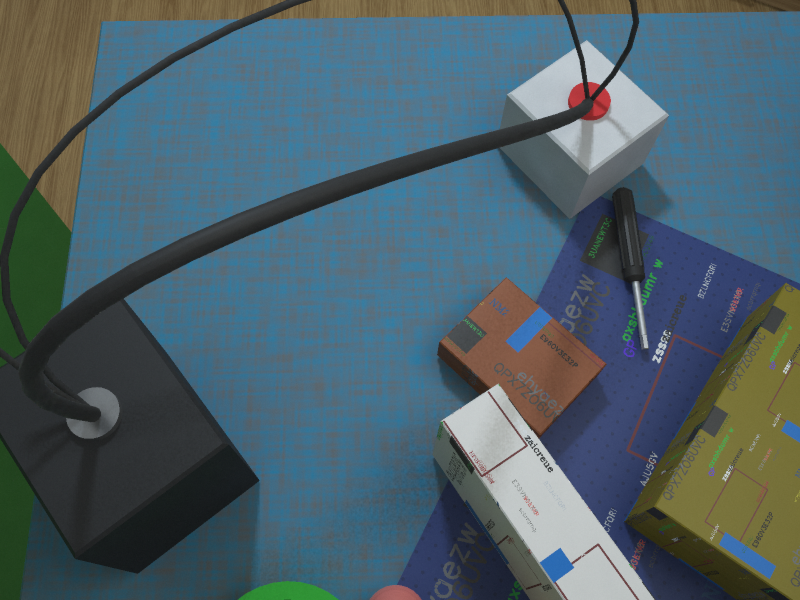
The box at (x=520, y=355) — depth? Use a full sentence.
Relative to the camera, the box at (x=520, y=355) sits at a depth of 529 mm.
Is the surface at (x=589, y=554) in front of the surface at (x=504, y=287), as seen from the camera? (Y/N)
Y
closest to cam between the screwdriver at (x=631, y=252) and the surface at (x=363, y=37)? Use a full sentence.
Of the screwdriver at (x=631, y=252) and the surface at (x=363, y=37), the camera is closer to the screwdriver at (x=631, y=252).
Range to the surface at (x=798, y=393)? Use a full sentence.
From where the picture was taken, the surface at (x=798, y=393) is about 482 mm away.
Camera-to-surface at (x=716, y=501) range? Use a full sentence.
The surface at (x=716, y=501) is at a depth of 458 mm.
Quick one: depth of the surface at (x=142, y=378)? Use a full sentence.
The camera sees the surface at (x=142, y=378) at a depth of 436 mm.
